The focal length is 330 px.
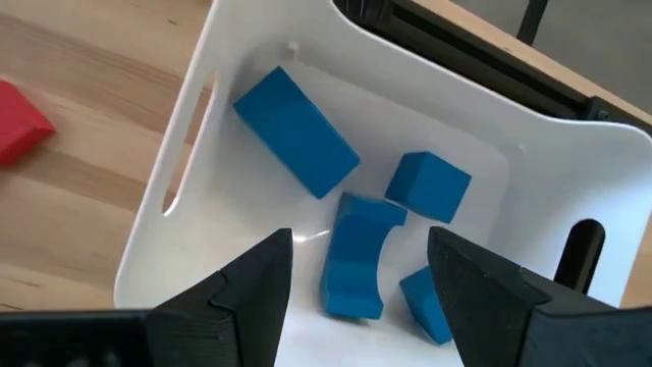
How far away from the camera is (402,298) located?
0.20 metres

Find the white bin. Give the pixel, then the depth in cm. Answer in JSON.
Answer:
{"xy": [173, 163], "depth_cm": 10.9}

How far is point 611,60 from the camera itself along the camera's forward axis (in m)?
1.20

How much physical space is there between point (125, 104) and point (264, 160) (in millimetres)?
78

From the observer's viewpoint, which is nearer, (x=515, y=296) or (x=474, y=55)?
(x=515, y=296)

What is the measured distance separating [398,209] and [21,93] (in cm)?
19.9

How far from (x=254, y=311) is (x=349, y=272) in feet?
0.39

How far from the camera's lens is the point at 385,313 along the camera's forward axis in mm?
199

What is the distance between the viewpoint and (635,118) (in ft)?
0.70

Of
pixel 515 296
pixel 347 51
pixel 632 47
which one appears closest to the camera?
pixel 515 296

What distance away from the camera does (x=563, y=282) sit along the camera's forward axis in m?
0.17

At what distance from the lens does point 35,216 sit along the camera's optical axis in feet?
0.55

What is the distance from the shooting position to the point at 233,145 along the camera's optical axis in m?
0.18

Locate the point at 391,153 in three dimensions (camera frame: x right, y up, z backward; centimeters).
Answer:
(3.6, 1.9, -20.1)

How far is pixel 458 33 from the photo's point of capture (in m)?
0.19

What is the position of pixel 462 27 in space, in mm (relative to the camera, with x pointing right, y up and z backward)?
(81, 99, -206)

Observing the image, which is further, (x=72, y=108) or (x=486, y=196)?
(x=486, y=196)

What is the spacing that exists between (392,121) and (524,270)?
138mm
